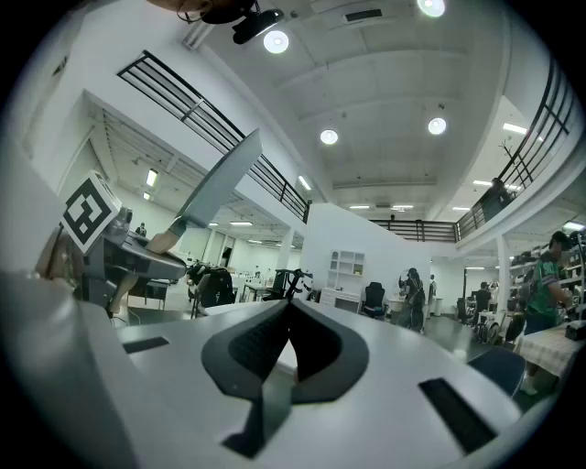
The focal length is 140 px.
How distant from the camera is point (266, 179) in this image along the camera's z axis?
368.9 centimetres

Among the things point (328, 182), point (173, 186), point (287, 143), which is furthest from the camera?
point (328, 182)

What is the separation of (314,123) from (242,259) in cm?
695.1

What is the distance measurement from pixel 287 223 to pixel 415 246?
3758 mm

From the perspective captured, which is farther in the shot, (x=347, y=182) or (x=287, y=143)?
(x=347, y=182)

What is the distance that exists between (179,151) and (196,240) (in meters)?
5.227

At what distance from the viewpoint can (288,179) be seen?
4.530 m

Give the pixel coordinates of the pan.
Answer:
[220,183]

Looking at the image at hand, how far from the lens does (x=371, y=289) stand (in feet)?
10.383

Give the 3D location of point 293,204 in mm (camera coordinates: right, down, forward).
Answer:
(11, -1002, 4930)

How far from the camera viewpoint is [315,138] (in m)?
4.813

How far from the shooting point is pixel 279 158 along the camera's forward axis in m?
4.157

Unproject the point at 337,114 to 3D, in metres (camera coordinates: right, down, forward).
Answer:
(1.478, -3.924, 3.672)

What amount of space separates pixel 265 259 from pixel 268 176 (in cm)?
488.1

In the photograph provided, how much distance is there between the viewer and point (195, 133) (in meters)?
2.071

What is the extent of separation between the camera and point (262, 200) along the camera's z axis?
330.4cm

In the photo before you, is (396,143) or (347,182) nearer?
(396,143)

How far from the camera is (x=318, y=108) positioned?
3.659 metres
